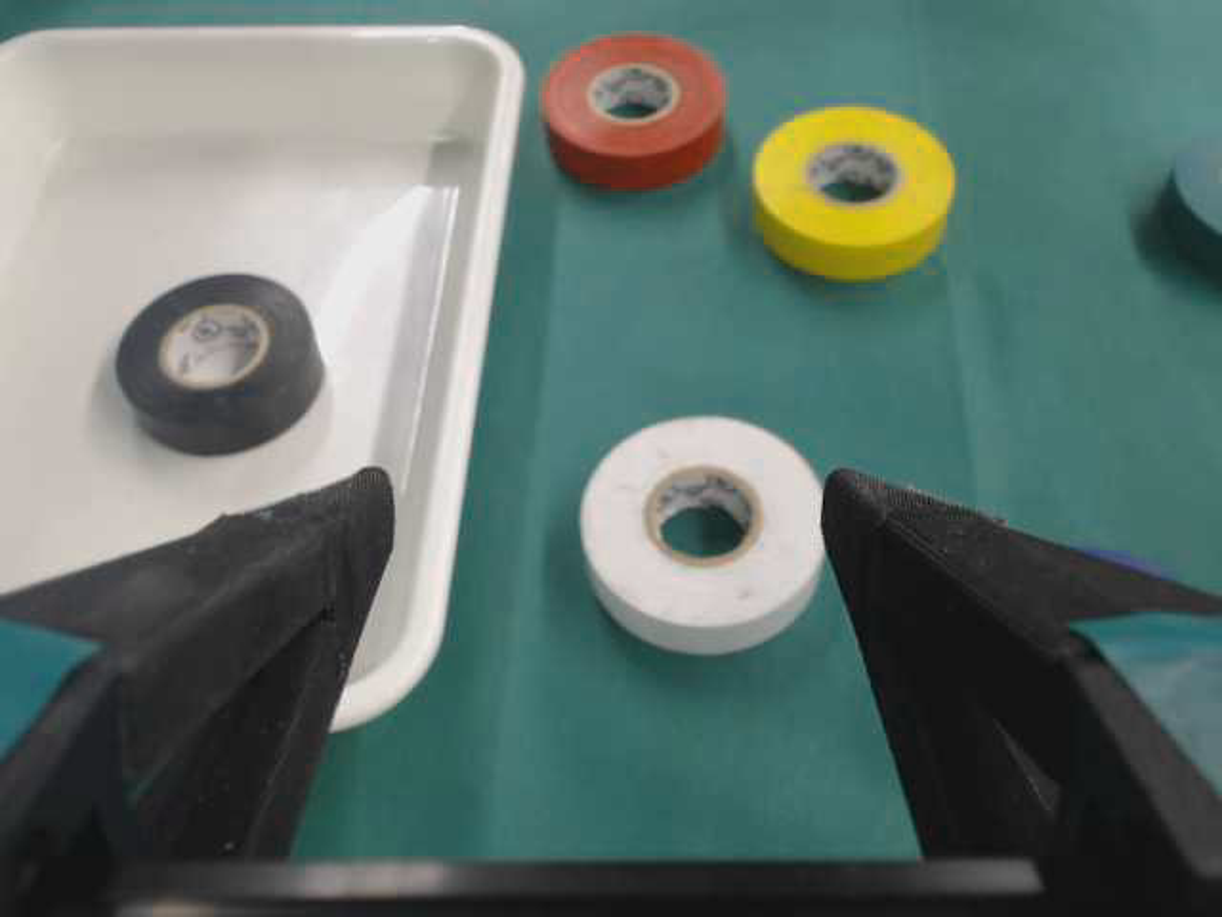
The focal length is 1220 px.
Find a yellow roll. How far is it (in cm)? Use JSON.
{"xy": [854, 182], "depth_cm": 47.8}
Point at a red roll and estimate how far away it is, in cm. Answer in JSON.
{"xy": [634, 104], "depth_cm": 50.9}
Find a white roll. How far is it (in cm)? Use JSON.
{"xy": [690, 602], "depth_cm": 35.7}
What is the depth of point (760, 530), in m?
0.37
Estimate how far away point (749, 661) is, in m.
0.37
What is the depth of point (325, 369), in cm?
43.7
